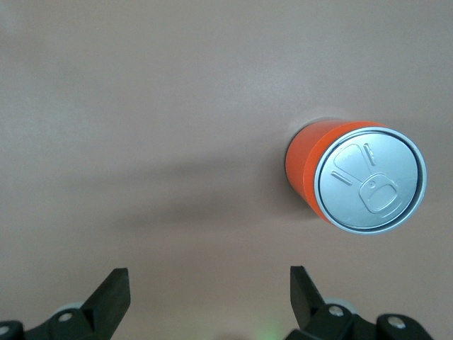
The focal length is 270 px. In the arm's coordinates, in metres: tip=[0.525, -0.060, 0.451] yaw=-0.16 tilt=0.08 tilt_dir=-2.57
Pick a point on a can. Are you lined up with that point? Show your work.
Can: at (357, 171)
Where the gripper would land: (234, 163)
Offset right in the image ≈ 0.191 m
Offset up in the image ≈ 0.013 m, after correcting for the viewing angle (in raw pixels, the point is below the landing spot)
Image right, in the arm's axes = (cos(yaw), sin(yaw)) = (cos(-0.16), sin(-0.16)) = (0.987, -0.159)
Image up, in the arm's axes = (-sin(yaw), cos(yaw)) = (0.159, 0.987)
Move = offset right * image right + offset up * image up = 0.191 * (0.987, -0.159) + 0.013 * (0.159, 0.987) = (0.191, -0.018) m
Target = tip + move = (0.525, -0.060) + (0.191, -0.018) = (0.716, -0.078) m
Length of the move = sqrt(0.191^2 + (-0.018)^2) = 0.192 m
Lined up (within 0.02 m)? 0.192 >= 0.02, so no
